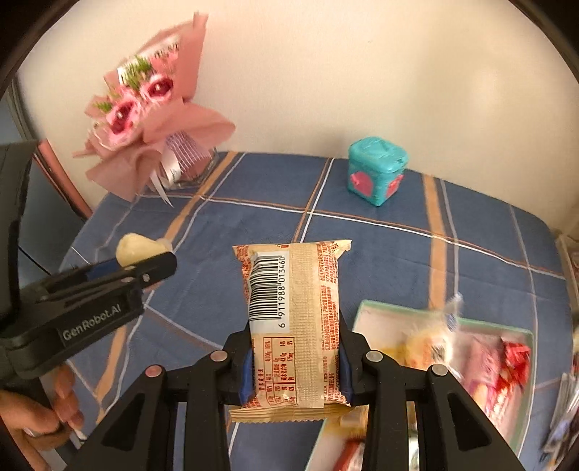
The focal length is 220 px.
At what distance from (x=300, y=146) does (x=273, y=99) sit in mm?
116

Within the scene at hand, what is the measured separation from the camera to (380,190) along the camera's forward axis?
0.312 m

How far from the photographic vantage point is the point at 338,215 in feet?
1.096

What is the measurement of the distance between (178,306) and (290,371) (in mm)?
258

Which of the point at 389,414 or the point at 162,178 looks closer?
the point at 389,414

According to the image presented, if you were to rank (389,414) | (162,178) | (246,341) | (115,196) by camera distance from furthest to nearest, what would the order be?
(115,196) → (162,178) → (246,341) → (389,414)

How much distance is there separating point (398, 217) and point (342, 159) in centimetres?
18.0

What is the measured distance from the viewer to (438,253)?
277 millimetres

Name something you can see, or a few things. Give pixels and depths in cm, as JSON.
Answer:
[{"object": "green-rimmed tray", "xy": [398, 310], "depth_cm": 22.2}, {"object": "small teal box", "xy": [378, 170], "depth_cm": 28.3}, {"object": "tan snack packet", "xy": [293, 319], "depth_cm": 9.0}]

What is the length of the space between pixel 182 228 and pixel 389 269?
34.1 cm

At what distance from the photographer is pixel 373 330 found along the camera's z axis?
23.0cm

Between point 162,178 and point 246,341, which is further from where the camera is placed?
point 162,178

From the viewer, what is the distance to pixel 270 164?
432 mm

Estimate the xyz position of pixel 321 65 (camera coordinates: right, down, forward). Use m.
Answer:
(0.047, -0.321, 0.273)

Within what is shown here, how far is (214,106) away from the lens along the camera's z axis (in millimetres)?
383

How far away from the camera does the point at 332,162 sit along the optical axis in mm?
417

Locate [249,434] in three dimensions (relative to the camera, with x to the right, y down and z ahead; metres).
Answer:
(-0.048, 0.198, 0.184)

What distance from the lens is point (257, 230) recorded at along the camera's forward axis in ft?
1.100
